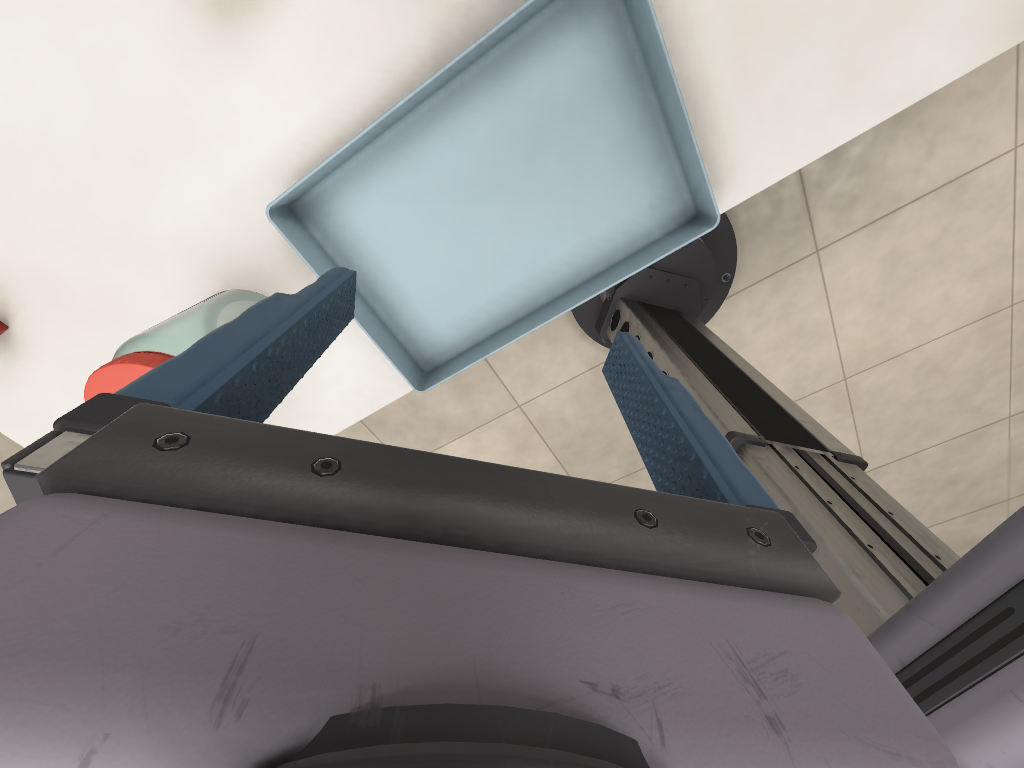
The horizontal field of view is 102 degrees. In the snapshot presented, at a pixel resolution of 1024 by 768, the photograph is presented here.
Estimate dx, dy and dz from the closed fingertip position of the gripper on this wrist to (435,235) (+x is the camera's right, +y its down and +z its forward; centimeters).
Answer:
(-6.4, -11.8, 20.4)

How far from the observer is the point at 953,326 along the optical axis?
1319 millimetres

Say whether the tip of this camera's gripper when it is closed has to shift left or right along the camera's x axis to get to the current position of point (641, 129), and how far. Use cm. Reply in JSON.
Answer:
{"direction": "right", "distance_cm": 12.9}

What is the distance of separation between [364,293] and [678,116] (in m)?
0.333

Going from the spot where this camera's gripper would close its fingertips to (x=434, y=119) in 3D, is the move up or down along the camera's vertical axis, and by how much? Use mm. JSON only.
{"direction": "up", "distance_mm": 203}

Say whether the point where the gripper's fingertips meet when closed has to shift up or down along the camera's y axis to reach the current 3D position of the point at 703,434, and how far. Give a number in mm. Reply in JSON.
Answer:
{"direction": "down", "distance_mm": 46}

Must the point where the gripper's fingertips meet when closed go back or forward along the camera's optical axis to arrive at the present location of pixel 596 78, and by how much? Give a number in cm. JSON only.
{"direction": "forward", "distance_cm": 14.4}

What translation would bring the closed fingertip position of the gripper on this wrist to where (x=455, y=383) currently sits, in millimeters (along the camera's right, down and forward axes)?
(-176, 28, 1165)

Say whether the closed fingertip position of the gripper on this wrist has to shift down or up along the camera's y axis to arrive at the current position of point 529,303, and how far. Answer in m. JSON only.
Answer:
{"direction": "up", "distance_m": 0.058}

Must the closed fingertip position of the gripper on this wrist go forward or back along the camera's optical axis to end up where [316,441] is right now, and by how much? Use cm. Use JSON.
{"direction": "back", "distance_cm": 13.2}

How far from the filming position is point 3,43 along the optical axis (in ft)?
1.083

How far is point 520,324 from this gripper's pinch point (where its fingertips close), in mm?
238

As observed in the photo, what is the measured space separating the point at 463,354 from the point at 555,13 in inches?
12.17

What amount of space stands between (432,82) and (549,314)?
214 millimetres

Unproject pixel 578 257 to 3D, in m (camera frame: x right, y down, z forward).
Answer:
(0.069, -0.131, 0.425)

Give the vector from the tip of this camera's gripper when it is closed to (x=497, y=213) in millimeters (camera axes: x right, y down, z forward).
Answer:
(-2, -137, 196)

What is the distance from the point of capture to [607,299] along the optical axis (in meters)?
1.118

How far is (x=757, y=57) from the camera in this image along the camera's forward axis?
1.144 ft

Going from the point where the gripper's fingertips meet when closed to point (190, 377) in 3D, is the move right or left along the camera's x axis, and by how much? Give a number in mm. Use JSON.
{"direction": "left", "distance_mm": 63}

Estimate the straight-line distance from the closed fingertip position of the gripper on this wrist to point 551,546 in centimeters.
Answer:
15.1
